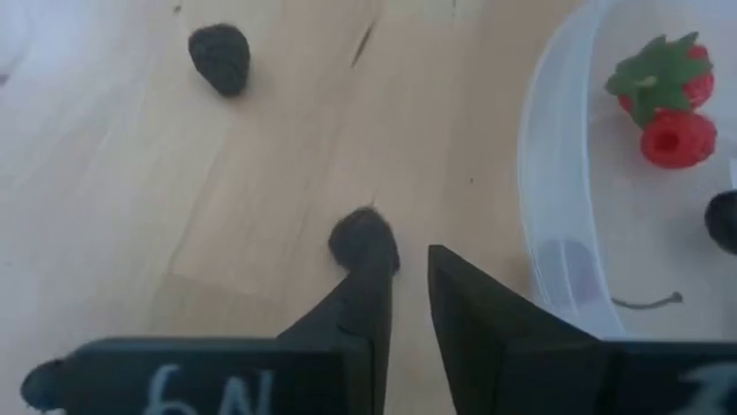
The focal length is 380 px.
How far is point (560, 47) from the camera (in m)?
0.14
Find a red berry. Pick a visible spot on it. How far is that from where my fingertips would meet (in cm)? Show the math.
Where the fingertips would meet: at (405, 271), depth ≈ 10.9 cm
Red berry: at (679, 136), depth ≈ 14.7 cm
Ahead = object depth - fingertip depth = 14.7 - 10.9 = 3.8 cm
Right of the fingertips ≈ 11.2 cm
Down from the fingertips ≈ -4.6 cm
Straight-line distance = √(ahead² + right² + down²) = √(3.8² + 11.2² + (-4.6)²) = 12.7 cm
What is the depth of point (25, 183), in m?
0.14
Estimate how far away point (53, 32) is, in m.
0.16
